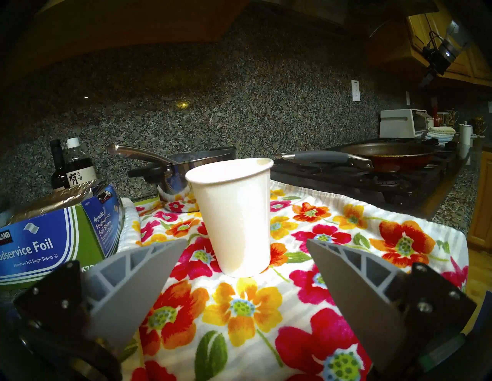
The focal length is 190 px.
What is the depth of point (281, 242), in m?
0.234
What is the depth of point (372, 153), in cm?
46.5
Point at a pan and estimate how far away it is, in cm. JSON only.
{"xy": [383, 156], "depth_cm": 32.3}
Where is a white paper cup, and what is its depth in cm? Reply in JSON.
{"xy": [231, 189], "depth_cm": 14.2}
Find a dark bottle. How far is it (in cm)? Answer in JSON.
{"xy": [79, 167], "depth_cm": 37.9}
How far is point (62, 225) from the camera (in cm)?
18.7
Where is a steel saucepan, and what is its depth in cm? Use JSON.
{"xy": [166, 173], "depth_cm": 32.9}
